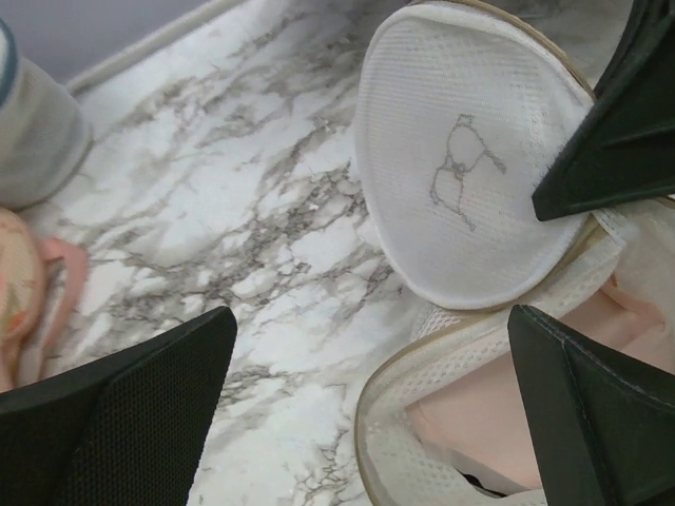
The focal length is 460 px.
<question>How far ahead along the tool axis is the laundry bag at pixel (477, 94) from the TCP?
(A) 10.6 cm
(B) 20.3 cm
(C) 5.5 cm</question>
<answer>A</answer>
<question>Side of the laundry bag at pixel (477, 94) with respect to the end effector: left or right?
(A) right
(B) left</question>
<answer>A</answer>
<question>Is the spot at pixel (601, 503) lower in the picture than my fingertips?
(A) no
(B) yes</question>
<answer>B</answer>
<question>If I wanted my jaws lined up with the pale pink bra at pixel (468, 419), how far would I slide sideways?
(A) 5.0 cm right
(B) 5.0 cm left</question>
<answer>A</answer>
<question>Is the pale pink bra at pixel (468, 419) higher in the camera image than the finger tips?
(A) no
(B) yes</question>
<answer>A</answer>
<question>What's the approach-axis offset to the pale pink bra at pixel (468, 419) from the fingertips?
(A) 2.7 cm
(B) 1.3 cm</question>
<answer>B</answer>
